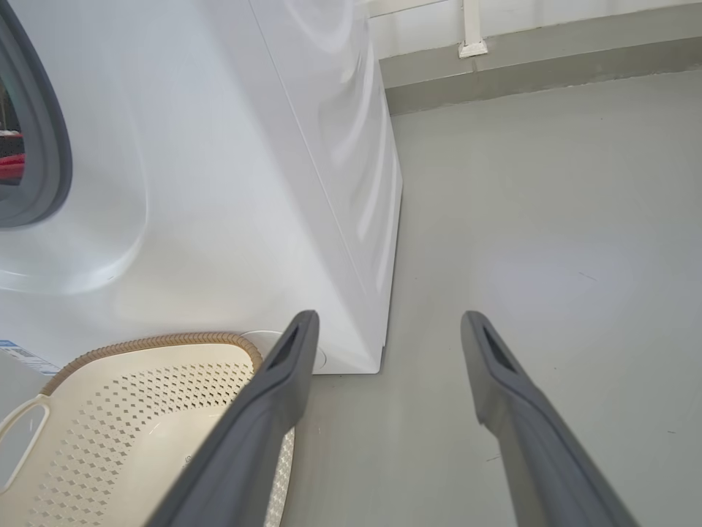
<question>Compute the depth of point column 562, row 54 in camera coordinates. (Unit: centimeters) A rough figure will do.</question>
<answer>74 cm</answer>
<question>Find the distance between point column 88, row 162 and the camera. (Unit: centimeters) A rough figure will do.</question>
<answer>27 cm</answer>
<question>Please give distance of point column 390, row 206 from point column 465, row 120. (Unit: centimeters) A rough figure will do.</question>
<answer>37 cm</answer>
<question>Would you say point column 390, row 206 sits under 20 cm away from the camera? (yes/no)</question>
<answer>No</answer>
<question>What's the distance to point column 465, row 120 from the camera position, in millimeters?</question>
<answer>766 mm</answer>
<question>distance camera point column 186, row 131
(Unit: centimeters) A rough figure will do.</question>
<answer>22 cm</answer>
